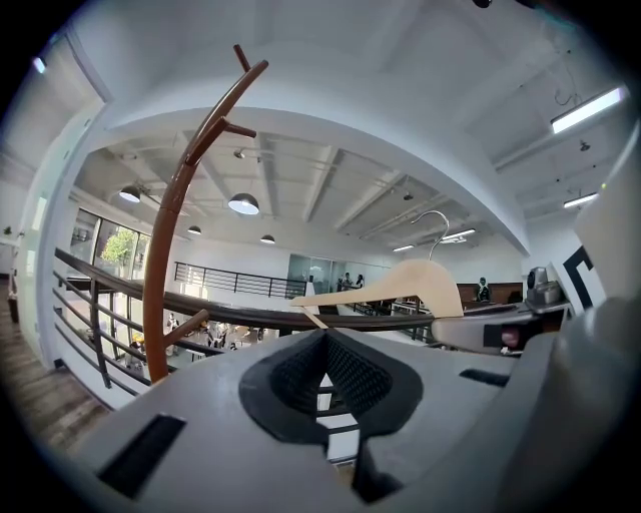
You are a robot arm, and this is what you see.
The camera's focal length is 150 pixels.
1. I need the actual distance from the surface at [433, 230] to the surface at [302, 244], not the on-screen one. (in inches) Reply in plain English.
The surface at [433, 230] and the surface at [302, 244] are 197.1 in apart.
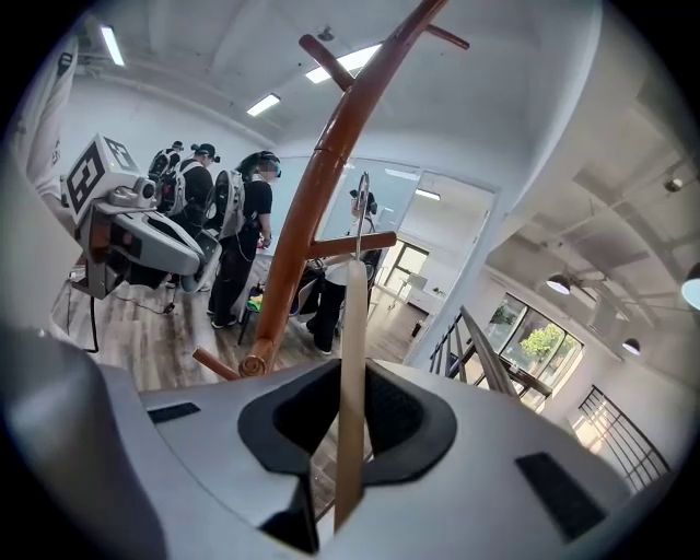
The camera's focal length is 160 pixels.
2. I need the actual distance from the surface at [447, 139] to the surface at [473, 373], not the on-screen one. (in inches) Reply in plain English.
The surface at [447, 139] and the surface at [473, 373] are 232.5 in apart.
